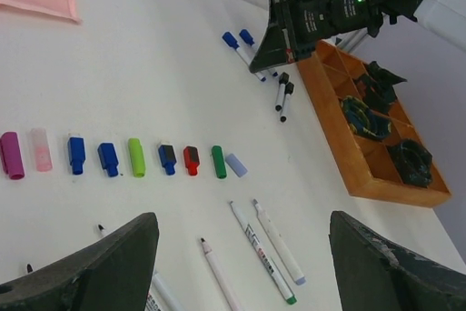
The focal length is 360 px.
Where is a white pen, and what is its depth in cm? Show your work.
Location: (288, 295)
Edges: (230, 202), (293, 303)
Size in pixels = sqrt((293 - 230)**2 + (303 - 202)**2) = 119 px
Real size ~ 12.8 cm
Depth = focal length * real size / size in pixels = 360 * 12.8 / 119 = 38.7 cm
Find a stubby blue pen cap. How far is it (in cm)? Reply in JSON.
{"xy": [229, 38], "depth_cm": 59.3}
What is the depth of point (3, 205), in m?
0.272
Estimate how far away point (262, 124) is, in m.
0.529
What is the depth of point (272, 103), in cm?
57.8
